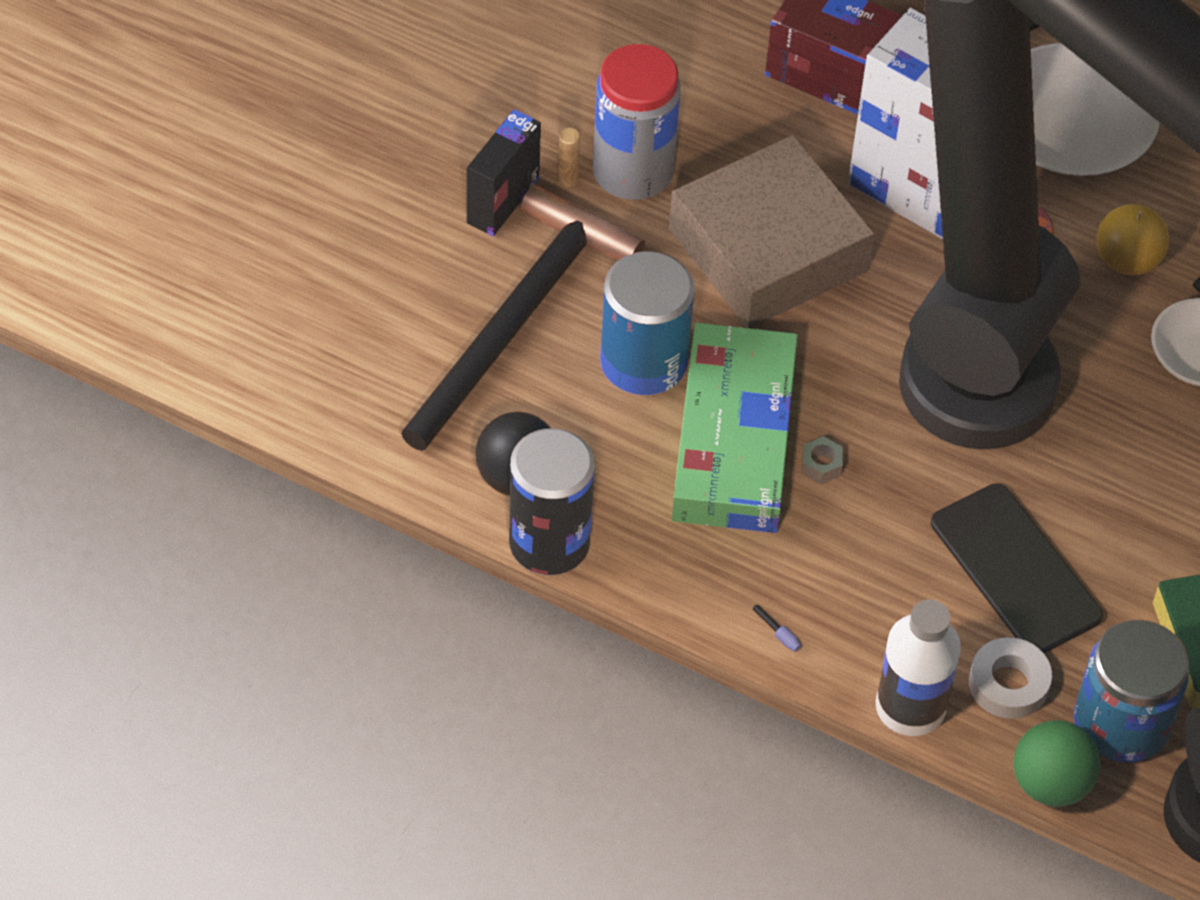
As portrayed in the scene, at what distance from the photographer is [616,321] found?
9.077 feet

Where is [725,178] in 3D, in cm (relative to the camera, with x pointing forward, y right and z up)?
(290.4, 10.8, 23.3)

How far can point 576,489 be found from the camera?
2641 millimetres

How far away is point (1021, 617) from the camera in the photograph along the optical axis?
2719 millimetres

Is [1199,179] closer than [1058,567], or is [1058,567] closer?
[1058,567]

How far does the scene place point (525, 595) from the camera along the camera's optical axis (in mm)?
3468

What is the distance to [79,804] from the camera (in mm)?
3316

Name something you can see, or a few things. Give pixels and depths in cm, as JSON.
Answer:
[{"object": "box", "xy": [735, 428], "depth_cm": 277.8}, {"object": "bottle", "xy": [918, 670], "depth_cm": 258.5}]

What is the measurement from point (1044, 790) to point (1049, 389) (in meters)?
0.384

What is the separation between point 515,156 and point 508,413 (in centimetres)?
25.6

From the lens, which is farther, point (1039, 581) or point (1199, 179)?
point (1199, 179)

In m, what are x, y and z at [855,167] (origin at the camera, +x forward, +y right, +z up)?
(2.948, 0.223, 0.246)

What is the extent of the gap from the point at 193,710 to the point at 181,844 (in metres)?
0.150

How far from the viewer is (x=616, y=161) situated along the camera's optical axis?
114.64 inches

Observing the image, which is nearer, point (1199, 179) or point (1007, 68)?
point (1007, 68)

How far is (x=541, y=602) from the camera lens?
346.4 centimetres

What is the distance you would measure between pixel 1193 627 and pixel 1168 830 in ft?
0.567

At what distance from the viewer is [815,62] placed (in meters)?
2.993
